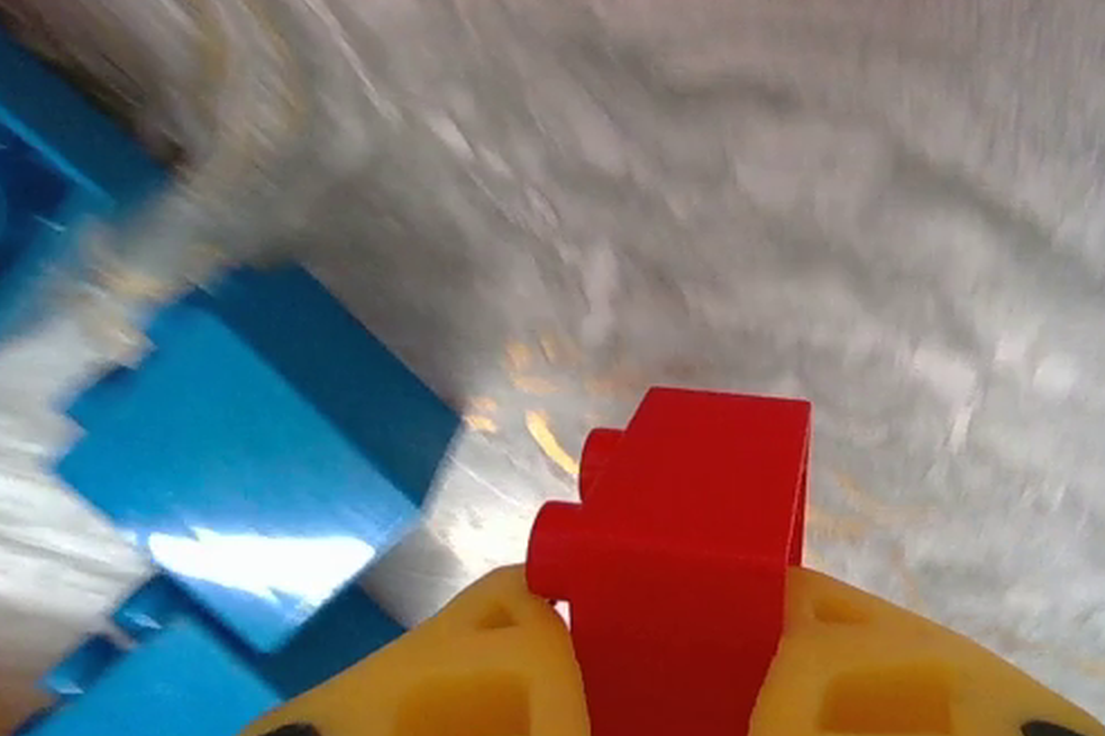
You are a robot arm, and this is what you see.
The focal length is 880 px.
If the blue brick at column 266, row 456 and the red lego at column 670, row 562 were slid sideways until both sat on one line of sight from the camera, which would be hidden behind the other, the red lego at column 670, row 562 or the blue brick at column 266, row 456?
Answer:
the blue brick
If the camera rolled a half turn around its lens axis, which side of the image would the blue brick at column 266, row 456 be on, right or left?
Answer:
right
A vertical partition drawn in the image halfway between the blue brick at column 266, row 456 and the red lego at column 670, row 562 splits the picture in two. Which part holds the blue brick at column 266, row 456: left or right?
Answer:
left
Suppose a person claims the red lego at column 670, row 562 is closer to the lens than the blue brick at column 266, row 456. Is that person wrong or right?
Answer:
right
